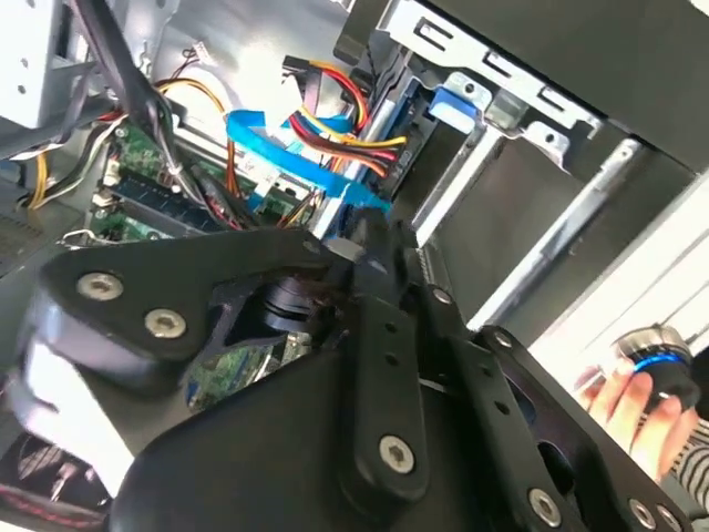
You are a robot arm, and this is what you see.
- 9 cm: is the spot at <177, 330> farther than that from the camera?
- No
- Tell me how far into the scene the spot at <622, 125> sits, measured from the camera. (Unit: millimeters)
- 144 mm
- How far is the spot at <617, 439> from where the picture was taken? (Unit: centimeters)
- 37.6 cm
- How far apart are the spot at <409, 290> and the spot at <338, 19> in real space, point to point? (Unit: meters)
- 0.228 m
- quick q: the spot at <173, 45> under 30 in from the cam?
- Yes
